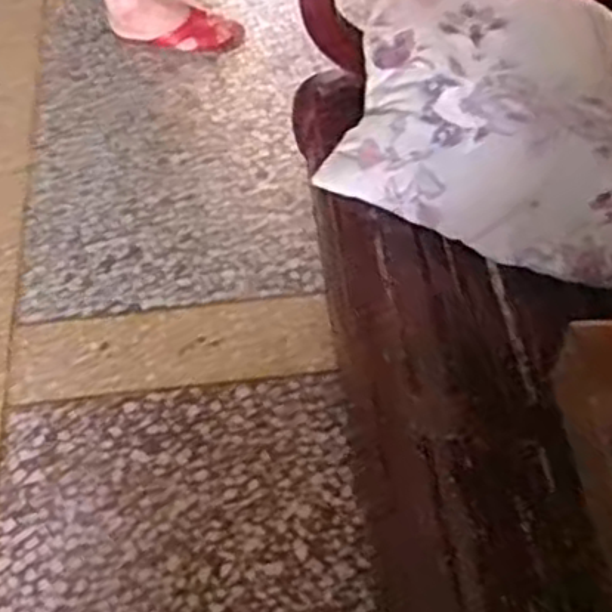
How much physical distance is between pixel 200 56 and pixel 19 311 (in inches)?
25.79

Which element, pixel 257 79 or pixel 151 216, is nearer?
pixel 151 216

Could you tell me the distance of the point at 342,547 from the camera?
1171mm

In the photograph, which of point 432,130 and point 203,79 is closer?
point 432,130

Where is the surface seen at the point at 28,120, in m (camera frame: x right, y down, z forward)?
(-0.486, -0.325, 1.678)

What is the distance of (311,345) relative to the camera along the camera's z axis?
1384mm

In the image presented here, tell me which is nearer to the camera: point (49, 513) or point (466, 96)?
point (466, 96)

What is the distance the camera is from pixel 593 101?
1.097 m

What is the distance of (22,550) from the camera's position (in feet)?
3.780

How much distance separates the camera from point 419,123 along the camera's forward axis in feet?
3.462

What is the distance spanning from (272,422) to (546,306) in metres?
0.397

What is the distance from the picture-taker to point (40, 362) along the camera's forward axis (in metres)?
1.341

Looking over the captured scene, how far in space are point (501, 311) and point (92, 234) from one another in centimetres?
69.4

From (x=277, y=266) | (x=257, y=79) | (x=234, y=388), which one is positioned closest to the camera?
(x=234, y=388)

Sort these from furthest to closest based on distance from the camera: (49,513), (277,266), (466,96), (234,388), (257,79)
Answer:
(257,79)
(277,266)
(234,388)
(49,513)
(466,96)

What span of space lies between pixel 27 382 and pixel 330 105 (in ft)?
1.837

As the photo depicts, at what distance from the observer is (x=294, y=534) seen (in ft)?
3.872

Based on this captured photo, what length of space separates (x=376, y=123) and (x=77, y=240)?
0.601 metres

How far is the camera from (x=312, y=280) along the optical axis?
4.779 ft

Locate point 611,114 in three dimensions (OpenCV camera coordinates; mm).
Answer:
(348, -218, 1094)

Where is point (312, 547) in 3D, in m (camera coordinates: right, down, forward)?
(0.008, 0.297, 1.171)

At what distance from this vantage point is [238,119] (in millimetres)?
1682

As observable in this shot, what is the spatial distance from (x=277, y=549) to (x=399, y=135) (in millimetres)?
518
